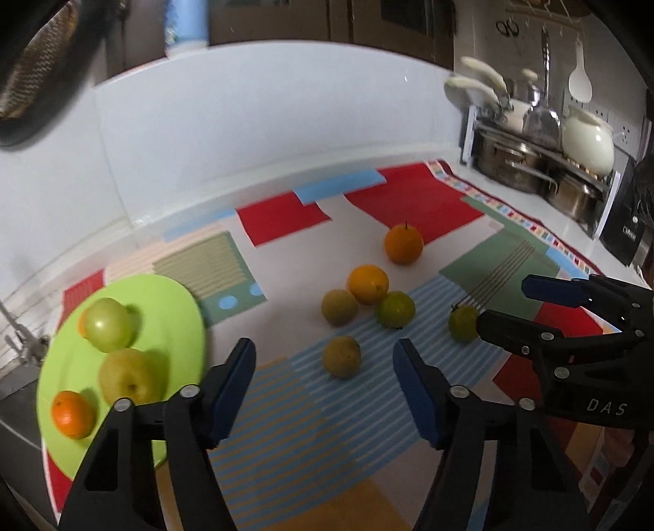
the small yellow fruit at (341, 354) grasp width: 2.4 centimetres
the green plate at (171, 329) / the small yellow fruit at (341, 354) distance: 14.1 centimetres
farther from camera (the green plate vs the small yellow fruit at (341, 354)): The green plate
the small green fruit at (396, 310) distance from viewpoint: 17.8 centimetres
